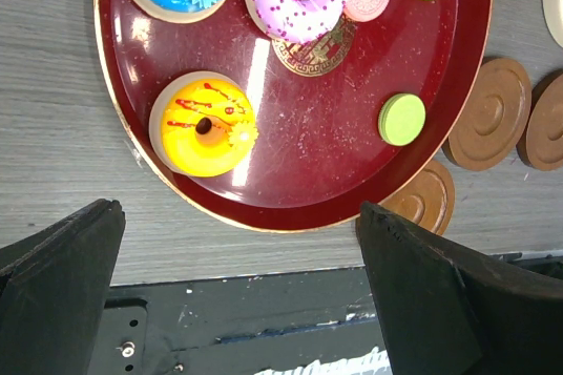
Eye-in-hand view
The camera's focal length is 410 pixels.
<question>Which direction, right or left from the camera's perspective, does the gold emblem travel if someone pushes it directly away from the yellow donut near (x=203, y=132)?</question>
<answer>right</answer>
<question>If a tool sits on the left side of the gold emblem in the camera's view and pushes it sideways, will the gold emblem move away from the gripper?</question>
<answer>yes</answer>
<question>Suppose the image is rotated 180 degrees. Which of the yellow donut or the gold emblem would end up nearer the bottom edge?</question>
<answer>the gold emblem</answer>
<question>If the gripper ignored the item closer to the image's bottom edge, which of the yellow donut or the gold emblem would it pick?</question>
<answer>the gold emblem</answer>
